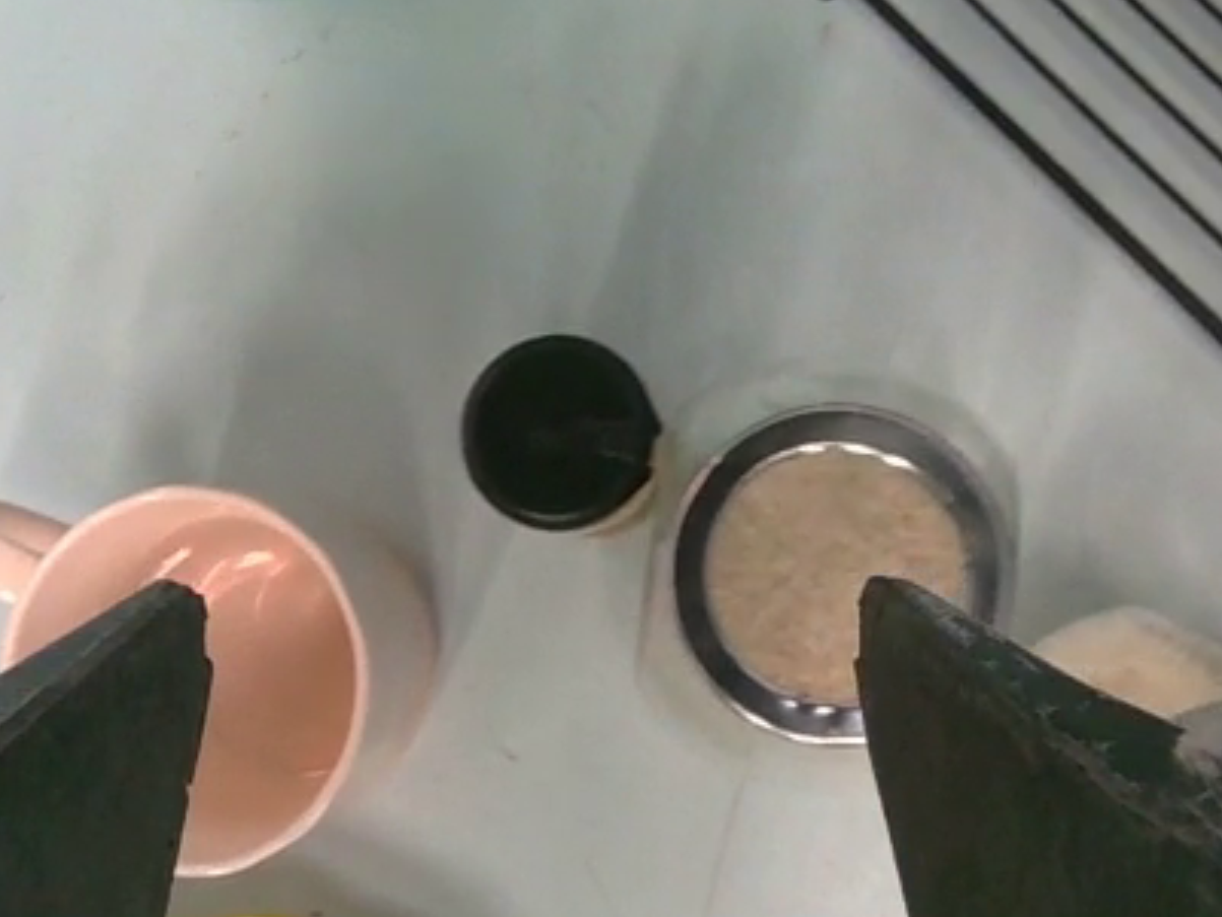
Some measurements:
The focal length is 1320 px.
If the mug were knocked directly away from the black-lidded jar, would it slide toward the left or right edge of the picture?
left

If this photo were turned upside down, would the black-lidded jar show up to the right or left of the mug?
left

